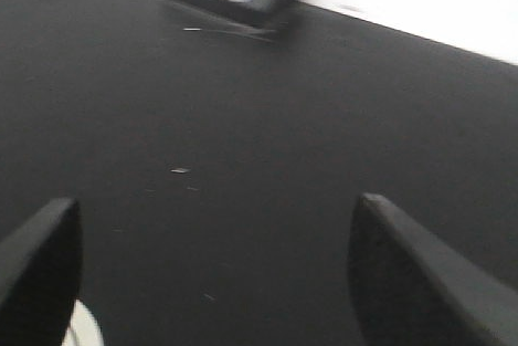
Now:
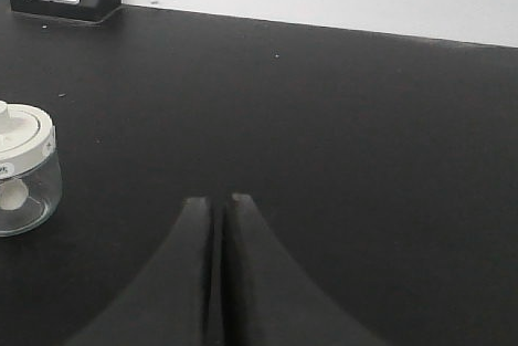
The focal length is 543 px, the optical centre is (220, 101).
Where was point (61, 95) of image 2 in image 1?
[186, 170]
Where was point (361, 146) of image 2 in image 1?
out of view
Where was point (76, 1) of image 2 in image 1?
out of view
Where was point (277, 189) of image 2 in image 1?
out of view
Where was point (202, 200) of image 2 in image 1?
on the gripper
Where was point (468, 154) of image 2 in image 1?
out of view
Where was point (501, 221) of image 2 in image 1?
out of view
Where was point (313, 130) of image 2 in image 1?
out of view
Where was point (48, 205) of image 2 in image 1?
out of view
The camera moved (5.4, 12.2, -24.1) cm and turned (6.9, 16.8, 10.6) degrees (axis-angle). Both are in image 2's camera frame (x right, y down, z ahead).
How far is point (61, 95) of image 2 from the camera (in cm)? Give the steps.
Same point in image 1: (186, 170)
Lens distortion: small
With the camera's turn undone = (186, 170) rotated by (-6.9, -16.8, -10.6) degrees = (37, 266)
Disparity in y = 266 - 95 = 171 px
Pixels from centre = 266 - 101 = 165 px
Depth = (focal length * move down - pixels from centre * move ahead) / disparity = (543 * 12.2 - 165 * (-24.1)) / 171 = (6624.6 - (-3976.5)) / 171 = 10601.1 / 171 = 62.0 cm
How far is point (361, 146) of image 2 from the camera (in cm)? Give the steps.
Same point in image 1: out of view, so can't triangulate
Depth ≈ 55.0 cm
